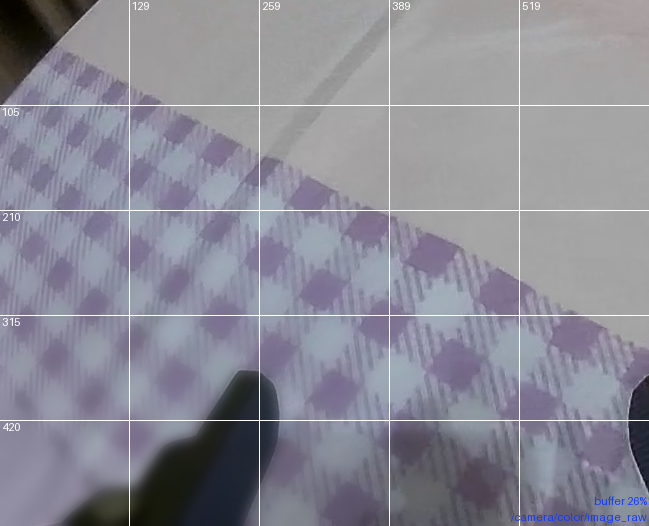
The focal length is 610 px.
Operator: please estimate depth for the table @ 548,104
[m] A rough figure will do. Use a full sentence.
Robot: Along the camera's viewing axis, the table @ 548,104 is 0.21 m out.
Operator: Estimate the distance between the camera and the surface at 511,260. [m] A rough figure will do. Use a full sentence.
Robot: The distance between the lens and the surface at 511,260 is 0.19 m.
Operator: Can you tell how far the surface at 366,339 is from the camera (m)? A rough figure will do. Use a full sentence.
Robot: Seen from the camera, the surface at 366,339 lies at a depth of 0.19 m.
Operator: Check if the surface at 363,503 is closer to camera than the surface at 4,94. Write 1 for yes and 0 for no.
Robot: 1
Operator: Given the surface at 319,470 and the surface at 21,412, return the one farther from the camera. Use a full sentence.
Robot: Looking at the surface at 319,470 and the surface at 21,412, the one further back is the surface at 21,412.
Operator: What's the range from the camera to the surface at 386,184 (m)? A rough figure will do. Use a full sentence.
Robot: Along the camera's viewing axis, the surface at 386,184 is 0.21 m out.
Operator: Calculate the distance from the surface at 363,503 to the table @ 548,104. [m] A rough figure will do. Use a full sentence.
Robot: The distance from the surface at 363,503 to the table @ 548,104 is 0.15 m.
